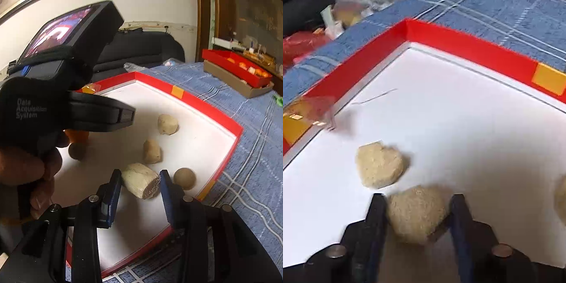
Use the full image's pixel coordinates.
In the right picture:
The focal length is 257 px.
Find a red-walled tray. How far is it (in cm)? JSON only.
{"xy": [494, 50], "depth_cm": 17.3}
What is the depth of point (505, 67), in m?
0.176
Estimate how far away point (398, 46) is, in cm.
20.0
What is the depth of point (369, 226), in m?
0.096
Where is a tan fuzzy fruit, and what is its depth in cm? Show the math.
Position in the image: (417, 213)
Opposite edges: (392, 225), (446, 205)
Apparent span = sqrt((446 - 392)**2 + (225 - 205)**2) = 58 px
Real span ~ 2.6 cm
Distance = focal length * real span / apparent span = 257 * 2.6 / 58 = 11.5 cm
